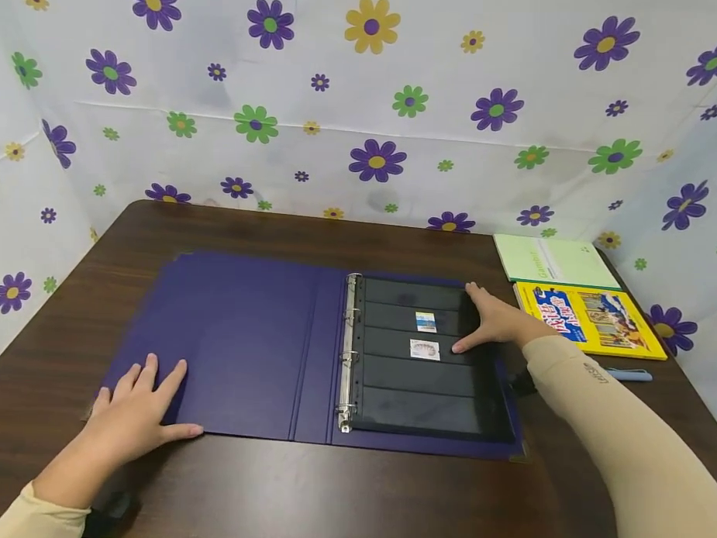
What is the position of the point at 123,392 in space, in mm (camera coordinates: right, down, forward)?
(-274, 160, 403)

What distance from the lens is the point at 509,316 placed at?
52.7cm

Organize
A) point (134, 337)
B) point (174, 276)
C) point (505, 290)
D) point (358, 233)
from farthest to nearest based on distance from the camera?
point (358, 233), point (505, 290), point (174, 276), point (134, 337)

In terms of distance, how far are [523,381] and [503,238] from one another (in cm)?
36.9

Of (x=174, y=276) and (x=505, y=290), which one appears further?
(x=505, y=290)

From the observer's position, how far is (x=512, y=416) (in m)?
0.497

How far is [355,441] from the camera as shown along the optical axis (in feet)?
1.472

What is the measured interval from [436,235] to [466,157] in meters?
0.202

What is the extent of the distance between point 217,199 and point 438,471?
25.32 inches

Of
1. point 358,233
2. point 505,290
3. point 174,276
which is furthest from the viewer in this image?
point 358,233

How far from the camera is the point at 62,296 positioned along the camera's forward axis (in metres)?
0.550

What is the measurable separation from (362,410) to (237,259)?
0.347 metres

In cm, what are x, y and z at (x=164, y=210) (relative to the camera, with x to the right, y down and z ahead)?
(-40.2, -13.5, 72.1)

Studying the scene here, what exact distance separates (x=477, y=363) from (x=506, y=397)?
0.223 ft

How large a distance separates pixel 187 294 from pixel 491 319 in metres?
0.468

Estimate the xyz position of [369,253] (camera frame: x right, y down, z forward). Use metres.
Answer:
(0.021, -0.033, 0.701)

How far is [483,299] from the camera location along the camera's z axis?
583 millimetres

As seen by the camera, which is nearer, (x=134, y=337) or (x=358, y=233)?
(x=134, y=337)

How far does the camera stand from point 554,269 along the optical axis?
0.733 meters

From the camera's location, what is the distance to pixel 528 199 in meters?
0.705

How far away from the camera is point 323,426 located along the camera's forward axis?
457mm

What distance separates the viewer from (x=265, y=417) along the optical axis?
455mm
